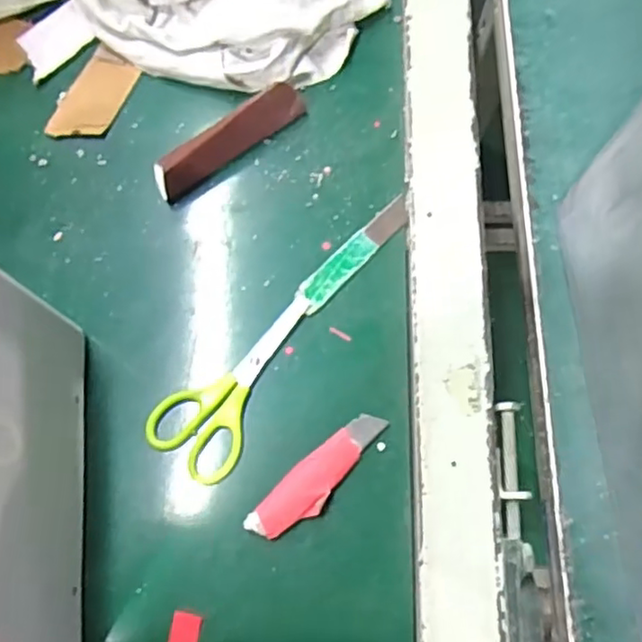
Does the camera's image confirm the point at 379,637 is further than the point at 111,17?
No

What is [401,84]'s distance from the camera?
47.9 cm

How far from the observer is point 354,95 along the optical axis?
0.476 metres

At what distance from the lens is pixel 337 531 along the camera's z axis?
1.282 feet

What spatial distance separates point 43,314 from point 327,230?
0.190 metres

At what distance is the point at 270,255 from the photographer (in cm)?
44.2

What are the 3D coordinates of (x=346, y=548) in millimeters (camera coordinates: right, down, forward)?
(15, 136, 389)

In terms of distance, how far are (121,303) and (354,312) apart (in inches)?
6.11

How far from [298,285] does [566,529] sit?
0.227 metres

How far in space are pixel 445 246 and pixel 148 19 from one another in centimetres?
26.6

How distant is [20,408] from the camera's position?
32.1 cm

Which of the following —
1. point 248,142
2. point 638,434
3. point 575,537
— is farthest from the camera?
point 248,142

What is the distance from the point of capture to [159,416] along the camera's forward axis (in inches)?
15.97

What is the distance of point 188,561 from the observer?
382mm

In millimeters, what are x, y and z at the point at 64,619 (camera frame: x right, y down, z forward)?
(-136, 157, 343)

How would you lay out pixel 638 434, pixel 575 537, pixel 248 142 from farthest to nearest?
pixel 248 142 > pixel 575 537 > pixel 638 434

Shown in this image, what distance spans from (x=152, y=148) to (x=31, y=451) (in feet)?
0.770

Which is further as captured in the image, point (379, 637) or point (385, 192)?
point (385, 192)

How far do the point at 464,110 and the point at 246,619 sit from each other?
14.38 inches

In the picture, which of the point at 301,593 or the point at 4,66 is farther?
the point at 4,66

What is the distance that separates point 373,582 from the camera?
386 mm

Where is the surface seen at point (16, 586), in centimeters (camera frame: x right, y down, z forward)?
(-14.2, 12.4, 30.3)

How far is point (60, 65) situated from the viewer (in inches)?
19.20
